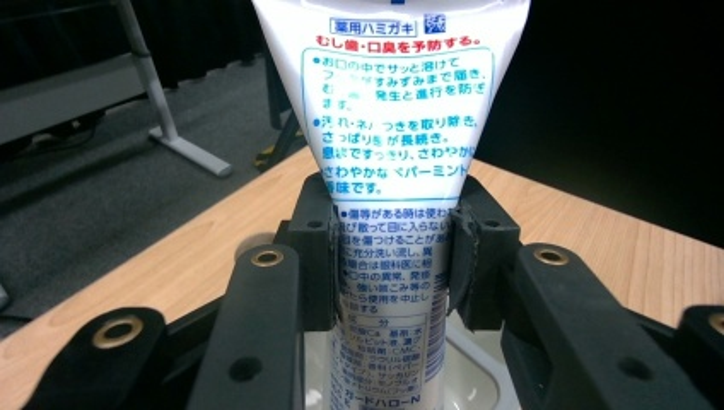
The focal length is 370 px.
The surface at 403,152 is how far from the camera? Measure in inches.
Somewhere near 3.4 inches.
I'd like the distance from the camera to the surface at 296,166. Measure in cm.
The depth is 41.5 centimeters.
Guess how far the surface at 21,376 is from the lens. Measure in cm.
Estimated at 23.8 centimeters.
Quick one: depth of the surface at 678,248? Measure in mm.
336 millimeters, roughly.
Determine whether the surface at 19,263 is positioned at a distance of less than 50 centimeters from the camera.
No.
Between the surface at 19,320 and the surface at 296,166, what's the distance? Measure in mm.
Around 1019 millimeters, point to point.
